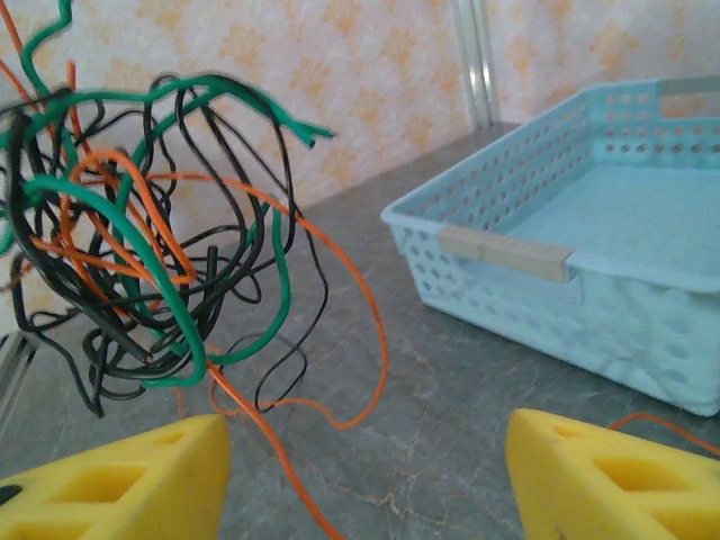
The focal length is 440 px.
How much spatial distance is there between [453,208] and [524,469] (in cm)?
27.9

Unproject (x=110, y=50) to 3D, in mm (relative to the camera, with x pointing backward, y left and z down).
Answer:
(-487, 284, -242)

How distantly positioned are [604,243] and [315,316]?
23.7 cm

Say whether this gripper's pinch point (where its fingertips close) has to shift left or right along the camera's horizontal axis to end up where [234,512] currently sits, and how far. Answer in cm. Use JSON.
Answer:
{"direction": "left", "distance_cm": 7.0}

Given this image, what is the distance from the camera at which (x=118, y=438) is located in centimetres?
31.2

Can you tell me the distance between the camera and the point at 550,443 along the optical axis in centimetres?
7.4

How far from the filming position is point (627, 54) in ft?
1.58

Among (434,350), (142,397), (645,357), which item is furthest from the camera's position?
(142,397)

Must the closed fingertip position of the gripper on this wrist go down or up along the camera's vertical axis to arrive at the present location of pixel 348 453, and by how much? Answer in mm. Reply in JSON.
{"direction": "down", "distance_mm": 69}

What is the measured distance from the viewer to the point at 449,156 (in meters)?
0.63

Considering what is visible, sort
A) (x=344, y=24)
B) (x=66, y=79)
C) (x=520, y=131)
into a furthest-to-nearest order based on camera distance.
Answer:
(x=344, y=24), (x=66, y=79), (x=520, y=131)

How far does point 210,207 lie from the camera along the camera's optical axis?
0.59 meters

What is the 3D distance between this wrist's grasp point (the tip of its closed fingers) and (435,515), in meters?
0.14

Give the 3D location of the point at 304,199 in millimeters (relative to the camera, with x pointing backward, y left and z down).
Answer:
(-645, 88, -98)

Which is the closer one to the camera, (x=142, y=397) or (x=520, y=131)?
(x=142, y=397)

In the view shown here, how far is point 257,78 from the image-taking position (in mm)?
561

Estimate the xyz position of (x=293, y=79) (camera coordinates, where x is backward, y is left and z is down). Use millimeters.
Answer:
(-580, 95, -248)

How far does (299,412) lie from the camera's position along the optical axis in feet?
0.93

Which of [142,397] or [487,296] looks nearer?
[487,296]

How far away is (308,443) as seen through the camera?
0.850 ft

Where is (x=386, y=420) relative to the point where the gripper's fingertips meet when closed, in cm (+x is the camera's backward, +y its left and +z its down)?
(-16.4, -1.2, 5.5)

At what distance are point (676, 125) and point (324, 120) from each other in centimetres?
41.4

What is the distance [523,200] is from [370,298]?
0.546 ft

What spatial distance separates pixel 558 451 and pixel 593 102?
17.56 inches

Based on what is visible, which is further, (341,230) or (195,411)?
(341,230)

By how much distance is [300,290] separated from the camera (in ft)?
1.38

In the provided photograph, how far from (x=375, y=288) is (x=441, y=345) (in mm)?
103
